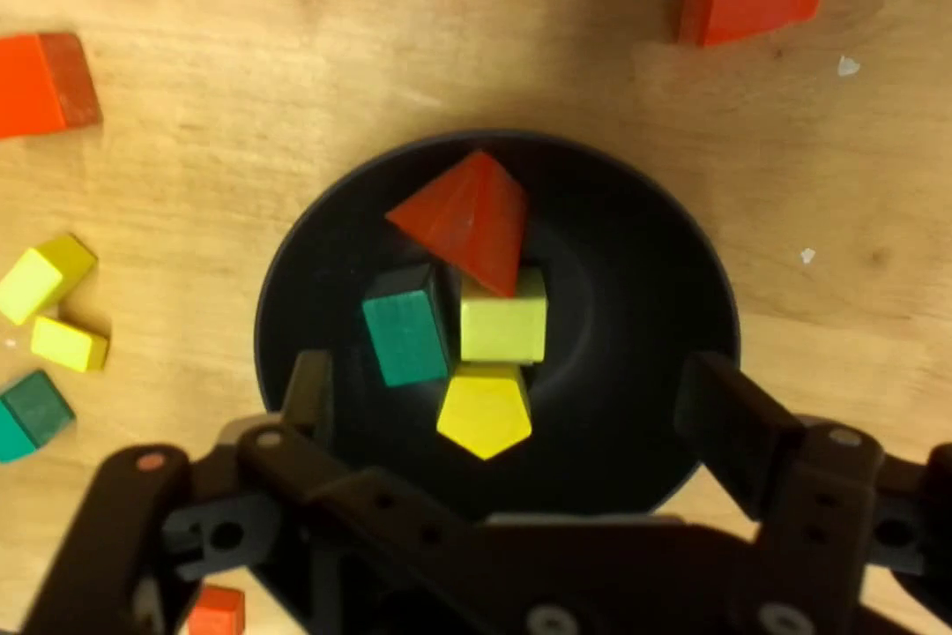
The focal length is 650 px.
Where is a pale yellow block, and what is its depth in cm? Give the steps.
Pixel: (503, 325)
Opposite edges: (461, 316), (546, 316)
Apparent size = 546 - 461 = 85 px
Actual size: about 3.3 cm
Depth = focal length * actual size / apparent size = 650 * 3.3 / 85 = 25.2 cm
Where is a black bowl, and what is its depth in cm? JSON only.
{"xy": [621, 309], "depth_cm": 27.0}
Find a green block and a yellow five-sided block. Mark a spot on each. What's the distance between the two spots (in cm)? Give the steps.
Green block: at (405, 335), depth: about 25.7 cm
Yellow five-sided block: at (487, 411), depth: about 26.2 cm
Gap across the image: about 4.5 cm
Depth gap = 26.2 - 25.7 = 0.5 cm
Straight-line distance = sqrt(gap across the image^2 + depth gap^2) = sqrt(4.5^2 + 0.5^2) = 4.5 cm
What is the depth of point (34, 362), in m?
0.34
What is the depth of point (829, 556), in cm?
8.0
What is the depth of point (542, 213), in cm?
26.6
